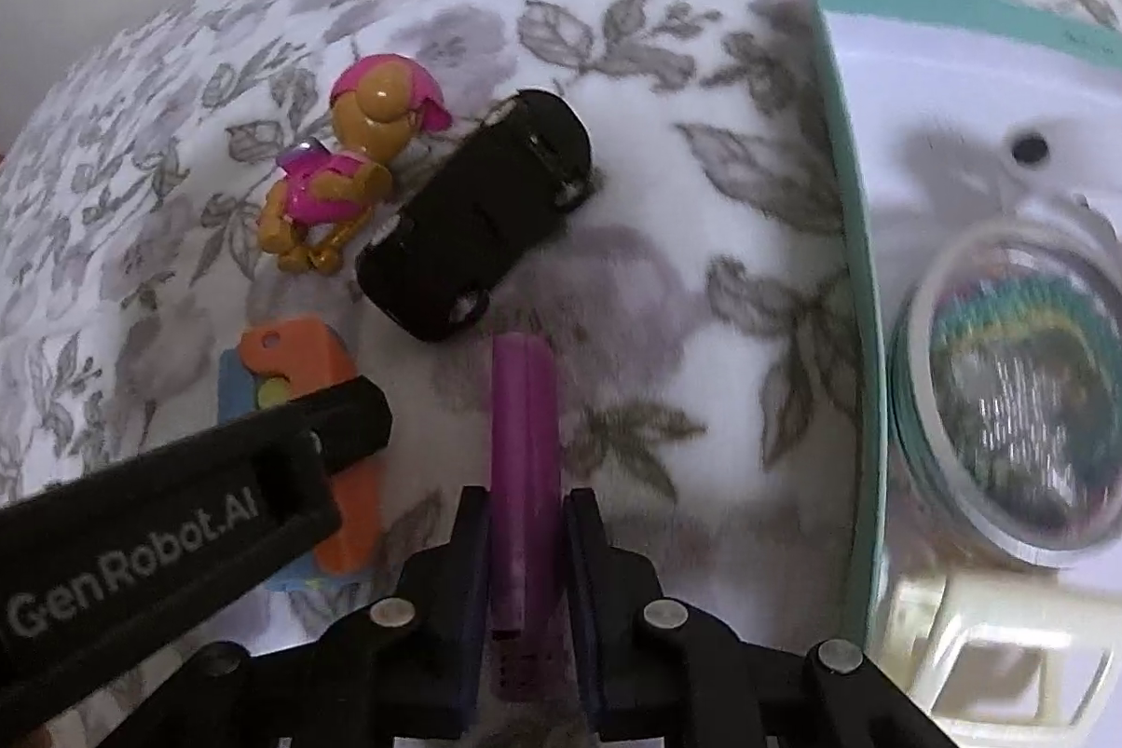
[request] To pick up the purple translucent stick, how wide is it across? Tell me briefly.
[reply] To grasp the purple translucent stick, the gripper must open about 1.4 centimetres.
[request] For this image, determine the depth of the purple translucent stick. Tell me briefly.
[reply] Measured from the camera, the purple translucent stick is 12.0 centimetres away.
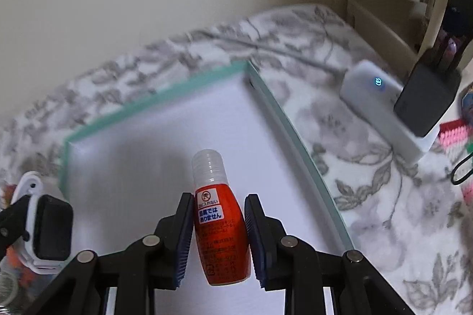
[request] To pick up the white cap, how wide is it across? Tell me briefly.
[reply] To grasp the white cap, the gripper must open about 1.8 centimetres.
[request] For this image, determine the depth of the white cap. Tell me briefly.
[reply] Measured from the camera, the white cap is 12.4 centimetres away.
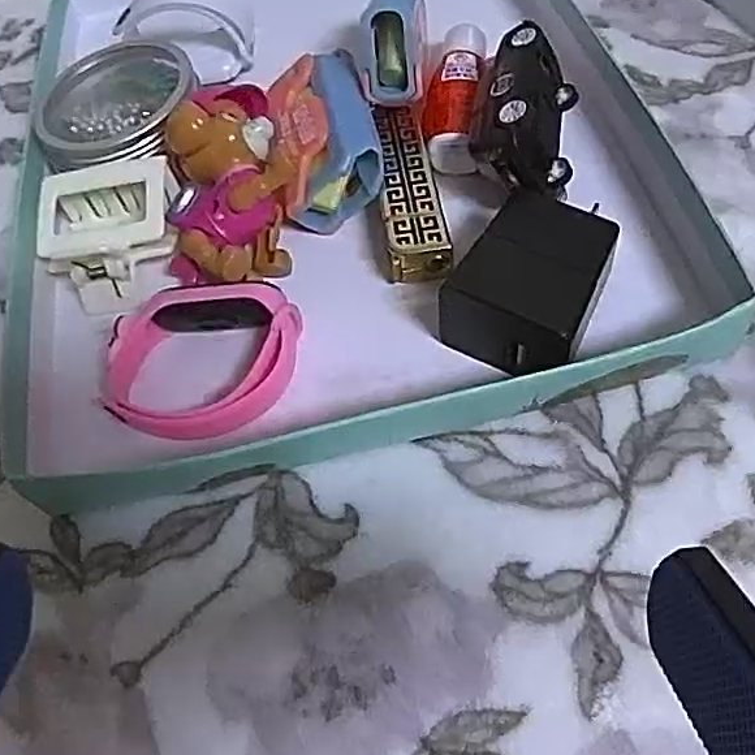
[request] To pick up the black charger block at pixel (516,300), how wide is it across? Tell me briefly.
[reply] To grasp the black charger block at pixel (516,300), the gripper must open about 4.1 centimetres.
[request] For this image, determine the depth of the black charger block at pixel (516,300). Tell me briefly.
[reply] Measured from the camera, the black charger block at pixel (516,300) is 22.6 centimetres away.
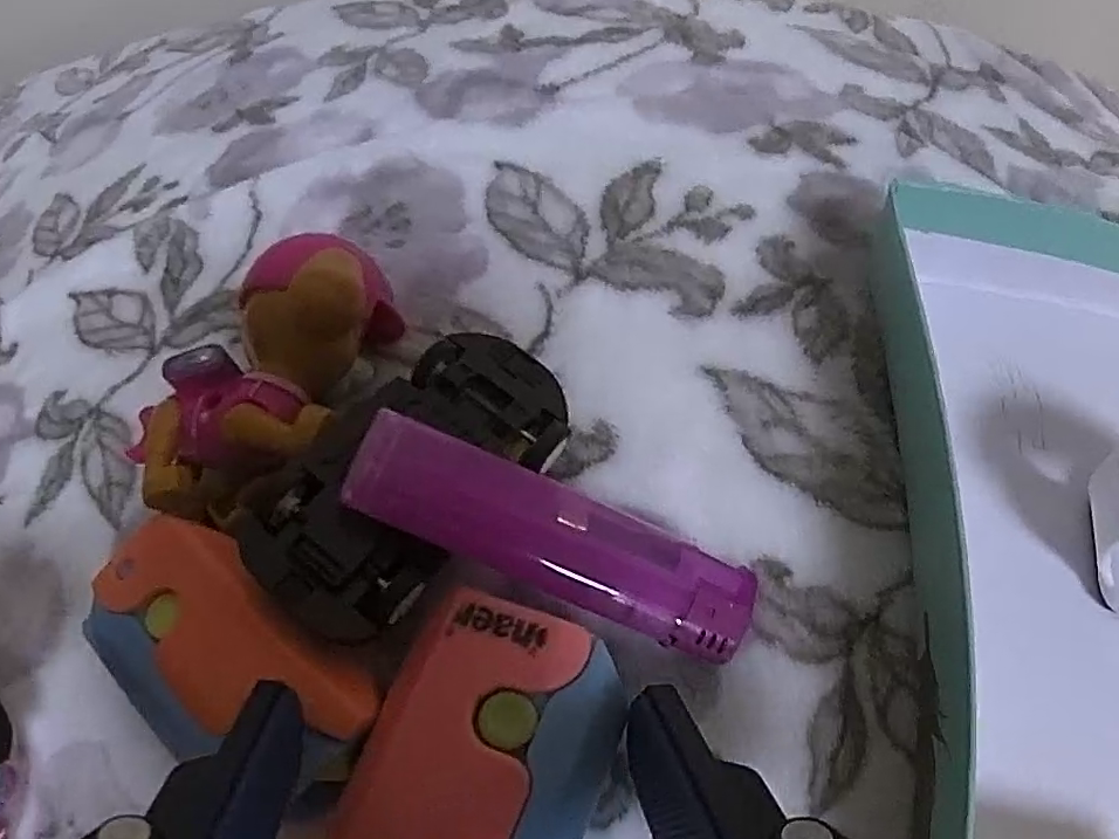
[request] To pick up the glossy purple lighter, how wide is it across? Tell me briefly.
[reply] To grasp the glossy purple lighter, the gripper must open about 1.9 centimetres.
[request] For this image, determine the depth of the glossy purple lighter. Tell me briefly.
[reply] Measured from the camera, the glossy purple lighter is 12.6 centimetres away.
